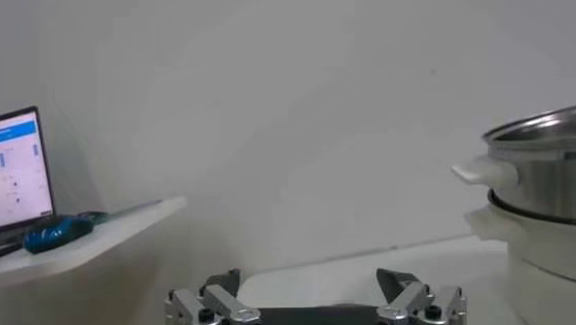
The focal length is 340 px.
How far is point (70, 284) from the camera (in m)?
0.859
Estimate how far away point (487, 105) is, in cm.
62.8
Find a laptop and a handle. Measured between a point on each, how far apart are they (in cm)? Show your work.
Laptop: pixel (2, 177), depth ≈ 73.8 cm
Handle: pixel (490, 172), depth ≈ 33.5 cm
Gap across the image ≈ 82.7 cm
Depth gap = 73.8 - 33.5 = 40.3 cm
Total distance = √(gap across the image² + depth gap²) = √(82.7² + 40.3²) = 92.0 cm
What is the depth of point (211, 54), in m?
0.693
